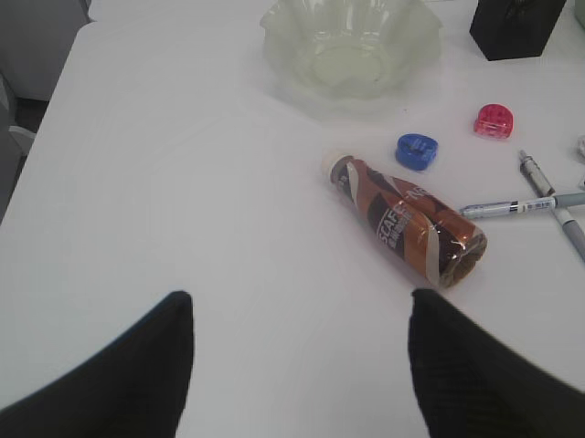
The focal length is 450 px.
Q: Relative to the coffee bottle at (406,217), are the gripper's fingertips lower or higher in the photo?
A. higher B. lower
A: B. lower
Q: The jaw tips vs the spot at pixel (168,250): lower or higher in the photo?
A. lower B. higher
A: A. lower
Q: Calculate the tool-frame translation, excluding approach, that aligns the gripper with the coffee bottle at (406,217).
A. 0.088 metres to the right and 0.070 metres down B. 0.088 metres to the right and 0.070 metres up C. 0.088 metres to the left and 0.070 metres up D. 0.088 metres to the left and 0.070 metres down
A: A. 0.088 metres to the right and 0.070 metres down
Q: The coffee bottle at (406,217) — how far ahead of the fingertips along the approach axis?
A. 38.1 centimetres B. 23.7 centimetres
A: B. 23.7 centimetres
